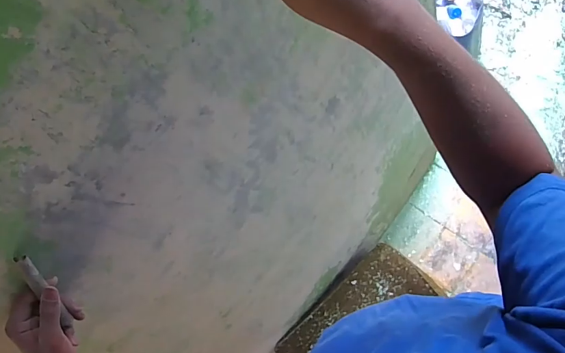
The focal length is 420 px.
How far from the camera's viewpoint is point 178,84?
15.01 inches

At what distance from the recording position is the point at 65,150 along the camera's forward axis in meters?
0.32

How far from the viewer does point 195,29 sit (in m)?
0.36

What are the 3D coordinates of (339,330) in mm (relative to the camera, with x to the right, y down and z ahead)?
(70, 179, 464)

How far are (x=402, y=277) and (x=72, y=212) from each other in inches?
48.38

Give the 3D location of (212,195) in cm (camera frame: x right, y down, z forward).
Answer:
(-9.0, 2.5, 54.3)

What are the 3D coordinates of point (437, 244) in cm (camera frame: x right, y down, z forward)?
(65.4, 30.0, 167.6)

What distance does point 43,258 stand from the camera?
14.44 inches

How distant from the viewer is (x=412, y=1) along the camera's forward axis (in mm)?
252

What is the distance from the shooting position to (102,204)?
0.39m

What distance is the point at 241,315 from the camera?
3.054 feet

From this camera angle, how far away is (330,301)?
4.670 feet

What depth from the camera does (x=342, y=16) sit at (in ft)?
0.80

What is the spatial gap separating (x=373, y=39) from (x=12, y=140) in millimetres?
275

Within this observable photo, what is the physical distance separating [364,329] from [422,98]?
27.3cm
